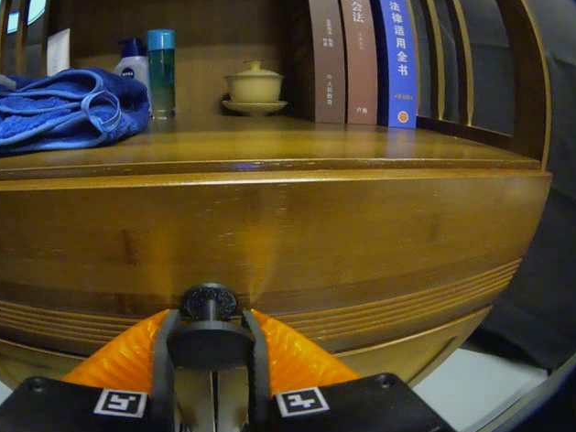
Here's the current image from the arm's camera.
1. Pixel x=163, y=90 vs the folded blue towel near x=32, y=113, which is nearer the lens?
The folded blue towel near x=32, y=113
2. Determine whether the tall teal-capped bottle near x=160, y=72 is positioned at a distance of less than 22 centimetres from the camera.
No
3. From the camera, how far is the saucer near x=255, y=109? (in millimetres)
350 millimetres
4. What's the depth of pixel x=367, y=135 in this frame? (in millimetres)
226 millimetres
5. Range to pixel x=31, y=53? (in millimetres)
246 millimetres
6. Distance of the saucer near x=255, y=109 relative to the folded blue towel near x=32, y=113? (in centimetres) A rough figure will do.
26 centimetres
